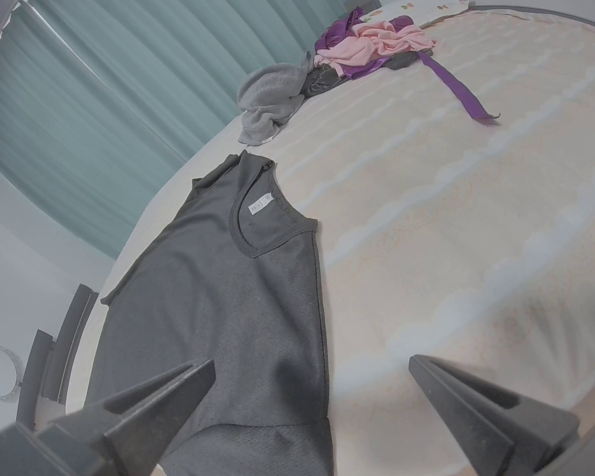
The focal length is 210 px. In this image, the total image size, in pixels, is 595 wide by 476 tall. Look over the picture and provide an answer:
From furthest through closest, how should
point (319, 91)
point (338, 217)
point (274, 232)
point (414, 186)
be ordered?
1. point (319, 91)
2. point (274, 232)
3. point (338, 217)
4. point (414, 186)

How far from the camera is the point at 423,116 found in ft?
0.595

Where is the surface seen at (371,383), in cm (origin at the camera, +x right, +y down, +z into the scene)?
(3.6, 7.0, 8.6)

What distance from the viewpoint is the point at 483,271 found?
0.268 feet

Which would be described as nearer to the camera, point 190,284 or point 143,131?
point 190,284

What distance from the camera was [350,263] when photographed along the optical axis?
135mm

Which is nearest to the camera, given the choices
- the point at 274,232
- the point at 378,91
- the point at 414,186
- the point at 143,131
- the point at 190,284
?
the point at 414,186

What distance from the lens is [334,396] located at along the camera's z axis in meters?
0.091

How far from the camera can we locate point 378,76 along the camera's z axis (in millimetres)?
326

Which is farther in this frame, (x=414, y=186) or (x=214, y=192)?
(x=214, y=192)

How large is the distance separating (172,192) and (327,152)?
2.671 ft

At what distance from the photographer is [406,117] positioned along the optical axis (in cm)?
19.7

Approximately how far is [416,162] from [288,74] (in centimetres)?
43.4

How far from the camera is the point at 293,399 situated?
0.094 metres

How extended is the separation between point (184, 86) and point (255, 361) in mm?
1773

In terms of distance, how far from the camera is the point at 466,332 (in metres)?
0.073

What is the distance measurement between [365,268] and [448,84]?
25.8 centimetres

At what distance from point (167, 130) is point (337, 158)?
1.739 m

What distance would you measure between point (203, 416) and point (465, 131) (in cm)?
30.7

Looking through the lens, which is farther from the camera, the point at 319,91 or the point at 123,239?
the point at 123,239

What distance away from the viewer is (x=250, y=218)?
24.3 centimetres

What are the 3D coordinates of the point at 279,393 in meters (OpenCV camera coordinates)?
(-0.011, 0.085, 0.100)

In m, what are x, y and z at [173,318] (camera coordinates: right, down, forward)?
(-0.149, 0.093, 0.223)
